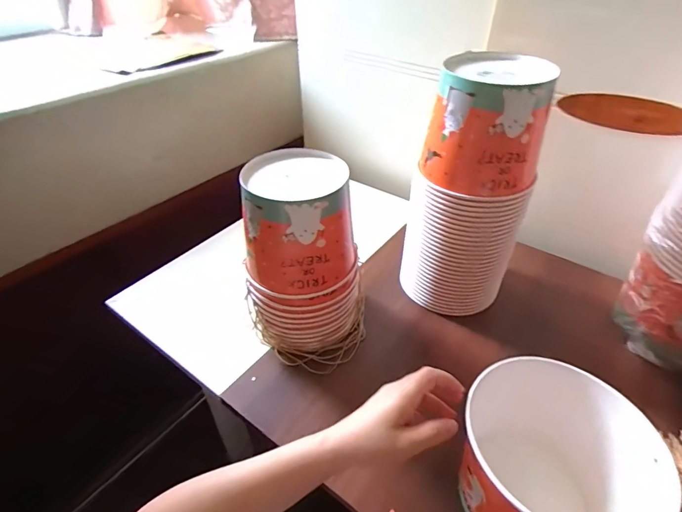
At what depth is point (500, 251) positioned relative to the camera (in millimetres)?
595

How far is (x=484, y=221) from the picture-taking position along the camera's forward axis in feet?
1.79

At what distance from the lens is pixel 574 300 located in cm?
64.6

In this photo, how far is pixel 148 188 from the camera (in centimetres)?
101.2

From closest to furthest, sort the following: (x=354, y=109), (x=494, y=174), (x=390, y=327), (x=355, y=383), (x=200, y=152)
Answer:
(x=494, y=174)
(x=355, y=383)
(x=390, y=327)
(x=200, y=152)
(x=354, y=109)

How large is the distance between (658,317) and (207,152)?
3.424ft

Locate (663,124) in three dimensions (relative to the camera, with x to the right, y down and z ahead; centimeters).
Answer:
(50.2, -20.4, 61.3)

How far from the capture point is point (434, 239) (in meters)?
0.56

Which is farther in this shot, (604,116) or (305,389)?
(604,116)

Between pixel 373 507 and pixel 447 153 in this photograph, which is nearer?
pixel 373 507

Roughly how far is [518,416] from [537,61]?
0.44m

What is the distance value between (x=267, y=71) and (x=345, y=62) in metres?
0.22

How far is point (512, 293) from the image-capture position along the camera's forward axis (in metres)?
0.66

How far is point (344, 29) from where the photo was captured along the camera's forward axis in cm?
105.4

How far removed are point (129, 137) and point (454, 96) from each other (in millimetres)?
654

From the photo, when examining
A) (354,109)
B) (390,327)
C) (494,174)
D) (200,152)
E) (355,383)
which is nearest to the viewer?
(494,174)

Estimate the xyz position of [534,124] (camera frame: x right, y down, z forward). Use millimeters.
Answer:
(223, -151, 456)

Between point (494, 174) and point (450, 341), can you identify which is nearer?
point (494, 174)

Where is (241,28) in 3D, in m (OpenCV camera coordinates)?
(-0.304, -0.694, 1.204)

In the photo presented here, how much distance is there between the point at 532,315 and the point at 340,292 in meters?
0.33

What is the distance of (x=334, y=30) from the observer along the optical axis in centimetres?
104.1

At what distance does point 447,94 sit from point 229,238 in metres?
0.50

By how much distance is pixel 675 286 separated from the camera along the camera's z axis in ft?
1.65
